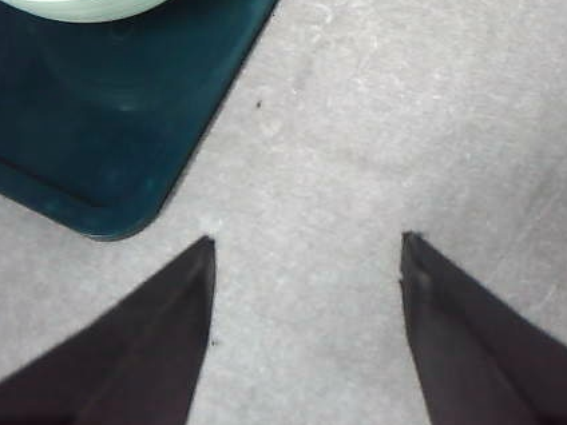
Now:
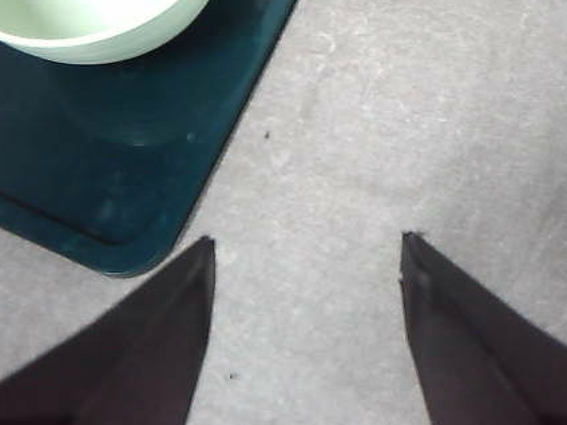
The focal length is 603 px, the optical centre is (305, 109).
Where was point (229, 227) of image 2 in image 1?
[216, 195]
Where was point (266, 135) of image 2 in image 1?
[258, 104]
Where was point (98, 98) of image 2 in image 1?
[86, 58]
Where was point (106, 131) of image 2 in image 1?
[94, 92]
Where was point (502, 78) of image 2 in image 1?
[498, 57]
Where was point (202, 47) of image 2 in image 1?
[196, 11]
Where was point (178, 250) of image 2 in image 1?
[164, 216]
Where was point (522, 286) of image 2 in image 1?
[507, 265]
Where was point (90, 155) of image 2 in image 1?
[76, 116]
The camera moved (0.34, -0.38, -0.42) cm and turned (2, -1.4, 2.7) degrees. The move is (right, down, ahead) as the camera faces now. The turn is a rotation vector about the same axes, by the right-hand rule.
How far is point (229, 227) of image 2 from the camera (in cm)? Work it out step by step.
Same point in image 1: (216, 195)
Lens distortion: small
With the camera's turn undone = (216, 195) rotated by (-2, 1.4, -2.7) degrees = (235, 220)
Disparity in y = 220 - 227 = -7 px, too small to triangulate
Estimated depth: about 27.6 cm
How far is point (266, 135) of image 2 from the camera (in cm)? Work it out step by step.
Same point in image 1: (258, 104)
Lens distortion: small
With the camera's turn undone = (258, 104) rotated by (-2, 1.4, -2.7) degrees = (273, 127)
Disparity in y = 127 - 135 = -8 px, too small to triangulate
Estimated depth: about 29.3 cm
